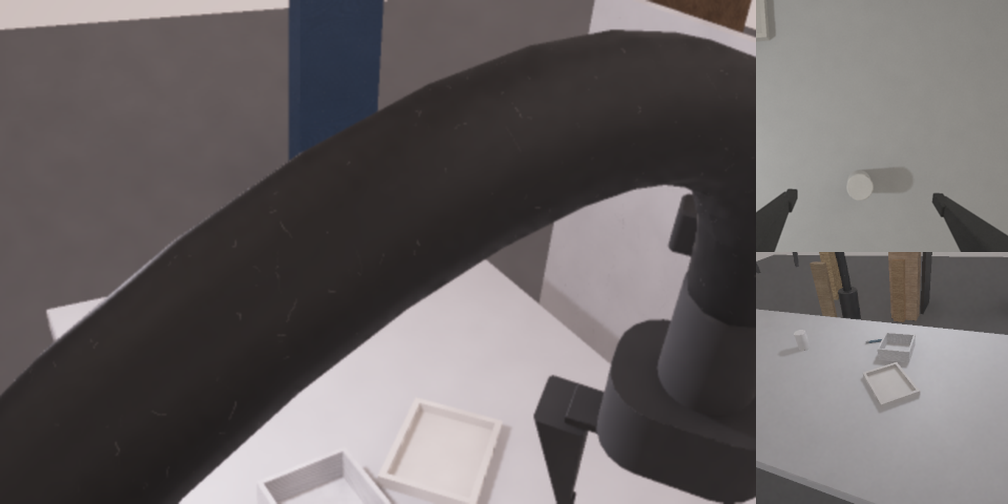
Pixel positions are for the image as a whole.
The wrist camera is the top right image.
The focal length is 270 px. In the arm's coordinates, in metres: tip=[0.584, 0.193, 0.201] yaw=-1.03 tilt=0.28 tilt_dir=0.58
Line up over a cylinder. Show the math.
Cylinder: pixel (859, 185)
Where the gripper would land: (858, 166)
Gap right in the picture ≈ 0.001 m
Gap up in the picture ≈ -0.022 m
Picture right, in the arm's axes = (cos(yaw), sin(yaw)) = (cos(-1.03), sin(-1.03)) = (0.515, -0.857)
Picture up, in the arm's axes = (-sin(yaw), cos(yaw)) = (0.857, 0.515)
Move = gap right * picture right + gap up * picture up = 0.001 * (0.515, -0.857) + (-0.022) * (0.857, 0.515) = (-0.018, -0.012) m
New position = tip + move = (0.584, 0.193) + (-0.018, -0.012) = (0.566, 0.181) m
Distance to move = sqrt((-0.018)^2 + (-0.012)^2) = 0.022 m
Lined up before the move (within 0.02 m)? 0.022 >= 0.02, so no
